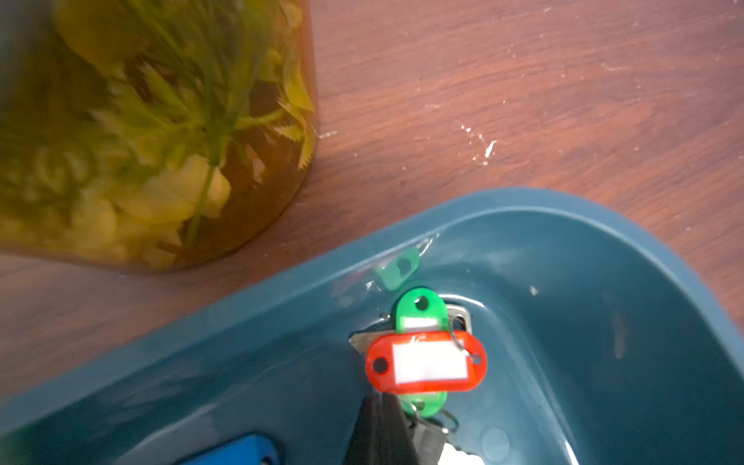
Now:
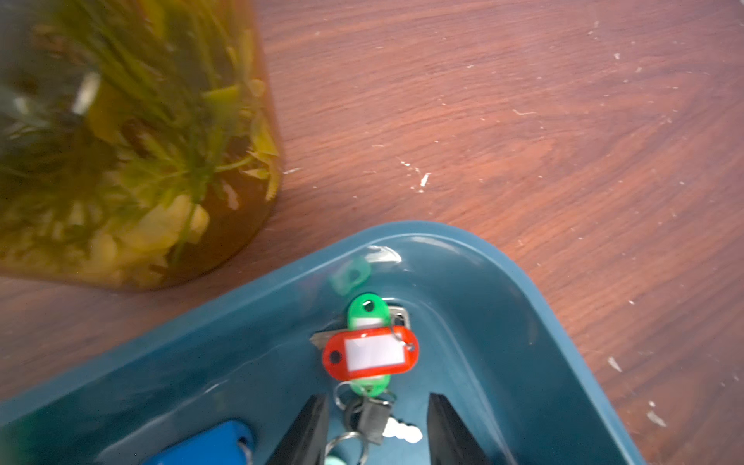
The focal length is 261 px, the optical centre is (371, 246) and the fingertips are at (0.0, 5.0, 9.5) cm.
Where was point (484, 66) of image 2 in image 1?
[565, 9]
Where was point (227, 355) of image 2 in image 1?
[251, 357]
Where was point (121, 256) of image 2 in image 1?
[123, 229]
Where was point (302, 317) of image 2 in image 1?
[340, 314]
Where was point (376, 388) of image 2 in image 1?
[430, 406]
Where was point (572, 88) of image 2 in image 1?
[678, 37]
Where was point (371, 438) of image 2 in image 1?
out of view
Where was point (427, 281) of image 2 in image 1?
[499, 275]
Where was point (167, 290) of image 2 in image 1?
[182, 273]
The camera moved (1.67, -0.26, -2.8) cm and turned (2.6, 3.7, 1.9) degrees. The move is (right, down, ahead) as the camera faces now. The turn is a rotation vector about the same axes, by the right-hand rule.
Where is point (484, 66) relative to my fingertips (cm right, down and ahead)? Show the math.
Same point in image 1: (565, 9)
Lens distortion: small
With the camera's turn undone = (565, 9) rotated by (-2.6, -3.7, -1.9) degrees = (526, 34)
Shift in x = 526 − 484 = 42 px
Pixels from centre = 526 − 371 = 155 px
Depth = (focal length × move right − pixels from centre × move ahead) ÷ shift = (261 × 1.67 − 155 × (-2.8)) ÷ 42 = (435.87 − (-434)) ÷ 42 = 869.87 ÷ 42 = 20.7 cm
Right of the camera ≈ 8.9 cm
Down from the camera ≈ -13.4 cm
Offset = (right, down, depth) − fingertips = (8.9, -13.4, 20.7) − (0.0, 5.0, 9.5) = (8.9, -18.4, 11.2) cm
Would closing now pinch that exact spot? no
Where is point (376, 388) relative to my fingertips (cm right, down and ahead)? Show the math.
Same point in image 1: (430, 406)
Lens distortion: small
With the camera's turn undone = (430, 406) rotated by (-2.6, -3.7, -1.9) degrees = (419, 419)
Shift in x = 419 − 376 = 43 px
Pixels from centre = 419 − 371 = 48 px
Depth = (focal length × move right − pixels from centre × move ahead) ÷ shift = (261 × 1.67 − 48 × (-2.8)) ÷ 43 = (435.87 − (-134.4)) ÷ 43 = 570.27 ÷ 43 = 13.3 cm
Right of the camera ≈ 0.2 cm
Down from the camera ≈ 6.7 cm
Offset = (right, down, depth) − fingertips = (0.2, 6.7, 13.3) − (0.0, 5.0, 9.5) = (0.2, 1.7, 3.8) cm
Would closing now pinch that exact spot? no
